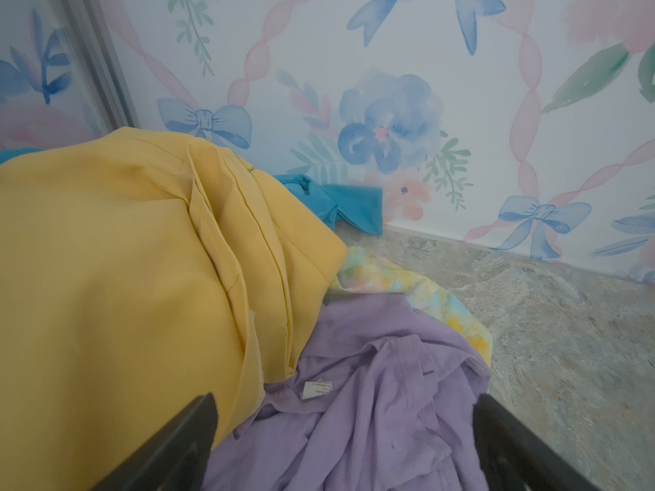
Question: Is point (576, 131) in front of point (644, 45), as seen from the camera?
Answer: No

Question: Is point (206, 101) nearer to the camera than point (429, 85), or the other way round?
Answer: point (429, 85)

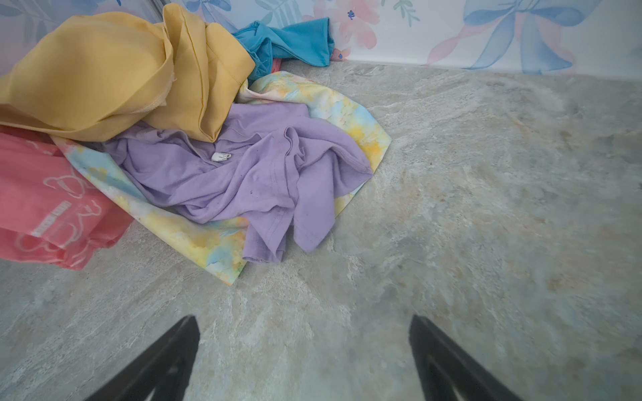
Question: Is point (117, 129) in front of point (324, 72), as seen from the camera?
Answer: Yes

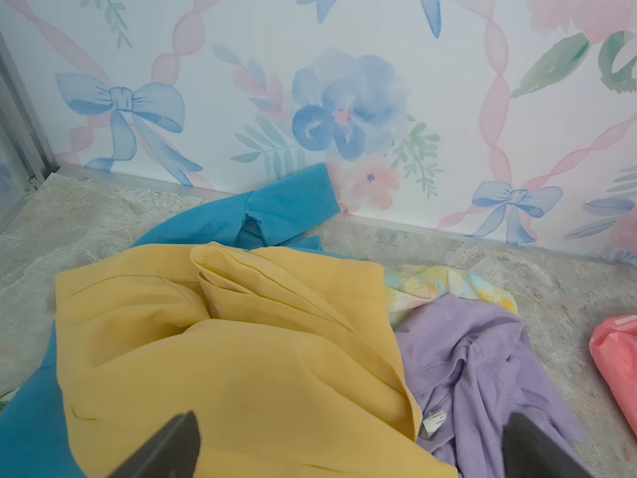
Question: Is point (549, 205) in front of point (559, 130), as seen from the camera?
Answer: No

